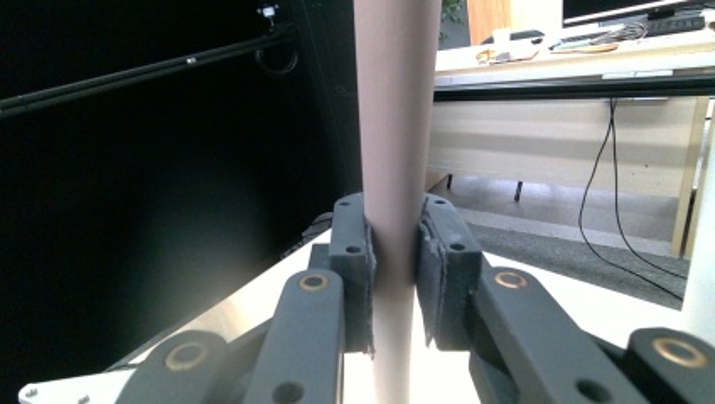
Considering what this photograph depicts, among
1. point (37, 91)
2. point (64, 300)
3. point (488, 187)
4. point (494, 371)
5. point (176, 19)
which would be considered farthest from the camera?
point (488, 187)

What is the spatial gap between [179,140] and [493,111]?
1264mm

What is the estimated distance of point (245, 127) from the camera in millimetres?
1513

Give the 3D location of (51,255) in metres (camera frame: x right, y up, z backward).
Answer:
(-0.925, -0.162, -1.101)

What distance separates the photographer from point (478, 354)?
7.6 cm

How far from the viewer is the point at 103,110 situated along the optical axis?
1.141 meters

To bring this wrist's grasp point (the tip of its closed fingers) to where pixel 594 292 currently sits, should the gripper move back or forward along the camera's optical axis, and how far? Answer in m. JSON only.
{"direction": "forward", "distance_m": 0.341}

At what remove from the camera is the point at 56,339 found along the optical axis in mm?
1135

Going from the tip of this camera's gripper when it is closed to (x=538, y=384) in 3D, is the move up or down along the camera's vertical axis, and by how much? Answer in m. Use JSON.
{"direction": "down", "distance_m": 0.018}

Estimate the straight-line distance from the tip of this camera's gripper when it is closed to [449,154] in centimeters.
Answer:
178.5

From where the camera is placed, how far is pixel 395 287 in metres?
0.100

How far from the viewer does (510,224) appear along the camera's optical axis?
1753 millimetres

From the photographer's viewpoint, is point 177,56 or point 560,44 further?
point 560,44

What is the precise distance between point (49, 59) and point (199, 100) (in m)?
0.436

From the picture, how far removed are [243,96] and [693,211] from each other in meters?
1.708

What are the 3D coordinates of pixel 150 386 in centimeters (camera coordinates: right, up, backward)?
(-2.8, -2.6, -5.0)

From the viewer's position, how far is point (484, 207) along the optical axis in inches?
76.79

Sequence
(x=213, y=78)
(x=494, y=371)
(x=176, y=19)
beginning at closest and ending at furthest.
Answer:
(x=494, y=371), (x=176, y=19), (x=213, y=78)

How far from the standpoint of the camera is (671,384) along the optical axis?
4.9 centimetres

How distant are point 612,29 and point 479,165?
2.365ft

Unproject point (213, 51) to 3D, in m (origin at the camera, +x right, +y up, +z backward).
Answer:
(-0.524, 0.550, -1.333)

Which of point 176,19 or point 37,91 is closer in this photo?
point 37,91

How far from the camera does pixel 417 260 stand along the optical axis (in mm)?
97

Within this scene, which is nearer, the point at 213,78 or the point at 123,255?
the point at 123,255

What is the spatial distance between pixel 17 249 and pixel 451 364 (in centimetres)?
125.2

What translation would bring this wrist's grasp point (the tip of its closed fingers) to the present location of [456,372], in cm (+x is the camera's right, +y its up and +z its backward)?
(10.0, -18.1, -28.6)

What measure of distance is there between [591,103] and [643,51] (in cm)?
22.9
